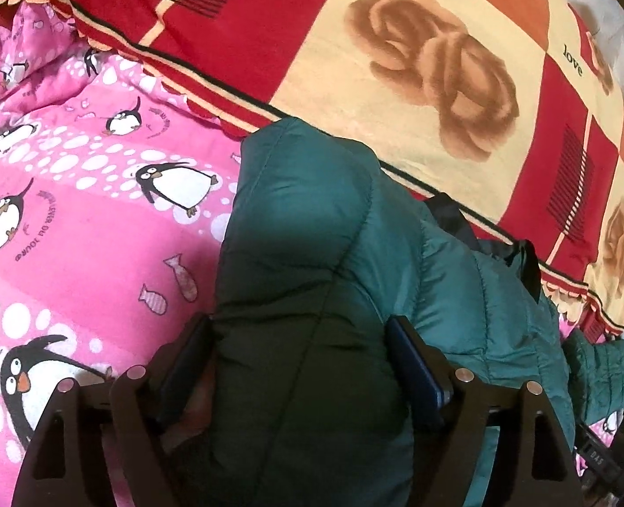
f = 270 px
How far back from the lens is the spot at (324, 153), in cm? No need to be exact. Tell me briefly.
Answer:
In camera coordinates, the spot at (324, 153) has a depth of 11 cm.
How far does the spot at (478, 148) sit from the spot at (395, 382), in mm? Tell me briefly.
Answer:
The distance of the spot at (395, 382) from the spot at (478, 148) is about 248 mm.
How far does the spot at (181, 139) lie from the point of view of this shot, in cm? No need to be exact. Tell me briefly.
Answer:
Seen from the camera, the spot at (181, 139) lies at a depth of 18 cm.
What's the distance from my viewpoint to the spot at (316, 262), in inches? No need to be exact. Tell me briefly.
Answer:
The distance from the camera to the spot at (316, 262) is 4 in.
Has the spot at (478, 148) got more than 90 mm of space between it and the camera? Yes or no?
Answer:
yes
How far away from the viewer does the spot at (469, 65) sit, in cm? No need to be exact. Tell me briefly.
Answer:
In this image, the depth of the spot at (469, 65) is roughly 19 cm.
